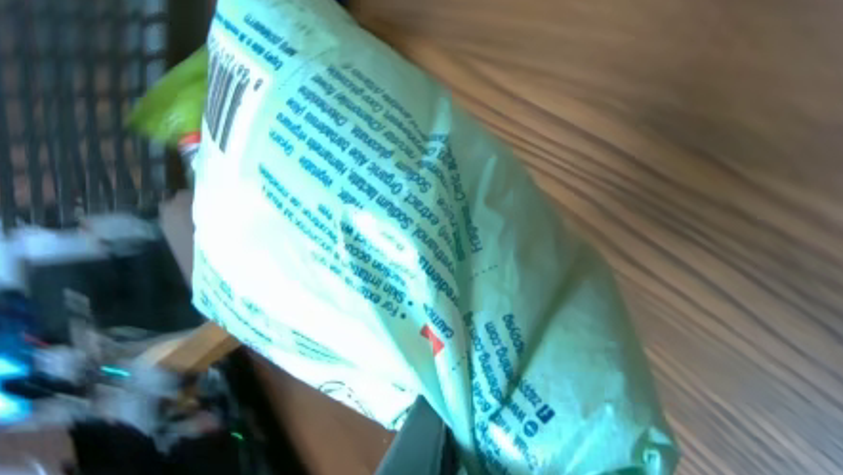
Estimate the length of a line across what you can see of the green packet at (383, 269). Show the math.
Real size: about 5.1 cm
Edge pixels: (292, 373), (497, 142)
Size in pixels = sqrt((497 - 292)^2 + (373 - 142)^2) = 309 px
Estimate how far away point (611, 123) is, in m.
0.221
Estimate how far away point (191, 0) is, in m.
0.610
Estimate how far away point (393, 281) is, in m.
0.083
